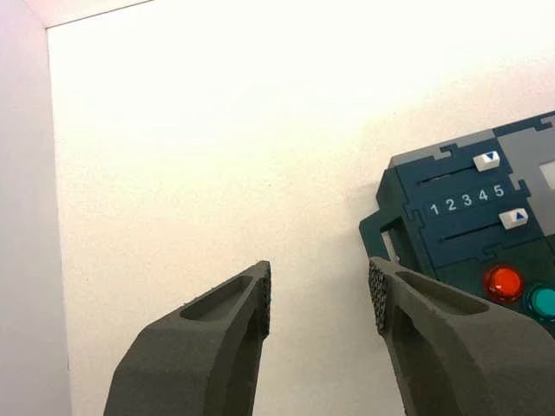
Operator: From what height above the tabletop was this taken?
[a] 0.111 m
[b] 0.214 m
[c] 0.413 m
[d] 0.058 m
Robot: c
